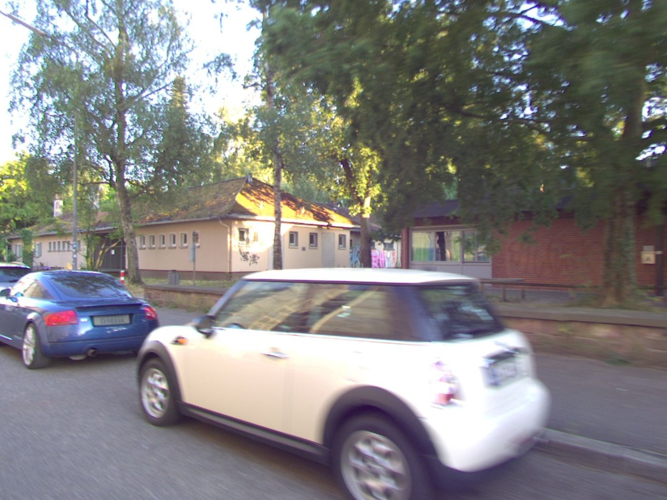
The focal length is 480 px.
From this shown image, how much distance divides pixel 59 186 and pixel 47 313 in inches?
584

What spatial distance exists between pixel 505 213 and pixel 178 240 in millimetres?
18616

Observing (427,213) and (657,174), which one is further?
(427,213)

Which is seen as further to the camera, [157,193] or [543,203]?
[157,193]

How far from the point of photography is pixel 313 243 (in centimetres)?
2819

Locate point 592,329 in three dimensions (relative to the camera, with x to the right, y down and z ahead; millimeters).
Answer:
(3236, 959, 6032)

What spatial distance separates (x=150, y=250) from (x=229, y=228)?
8359 mm

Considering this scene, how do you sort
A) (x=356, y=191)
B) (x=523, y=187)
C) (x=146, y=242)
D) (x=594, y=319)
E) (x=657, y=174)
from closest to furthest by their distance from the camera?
1. (x=594, y=319)
2. (x=657, y=174)
3. (x=523, y=187)
4. (x=356, y=191)
5. (x=146, y=242)

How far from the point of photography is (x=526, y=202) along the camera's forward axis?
15.4 metres

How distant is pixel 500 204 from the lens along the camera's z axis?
1307cm

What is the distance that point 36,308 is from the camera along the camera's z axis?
21.6ft

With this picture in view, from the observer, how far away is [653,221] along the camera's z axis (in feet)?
23.4

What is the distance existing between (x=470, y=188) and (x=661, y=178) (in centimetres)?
666

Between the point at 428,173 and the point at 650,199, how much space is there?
3.61 meters

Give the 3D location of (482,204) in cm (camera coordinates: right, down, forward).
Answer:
(396, -118, 1271)

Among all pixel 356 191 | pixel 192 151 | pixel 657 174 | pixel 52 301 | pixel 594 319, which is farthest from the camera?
pixel 356 191

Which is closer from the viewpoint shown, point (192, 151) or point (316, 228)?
point (192, 151)

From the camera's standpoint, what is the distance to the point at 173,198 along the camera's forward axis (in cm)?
1845

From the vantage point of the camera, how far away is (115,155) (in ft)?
58.8

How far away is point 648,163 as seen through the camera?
22.4 feet

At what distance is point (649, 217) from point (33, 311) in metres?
8.95

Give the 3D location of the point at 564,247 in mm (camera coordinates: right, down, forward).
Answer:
(9140, -107, 19053)

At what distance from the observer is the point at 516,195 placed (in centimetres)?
1547
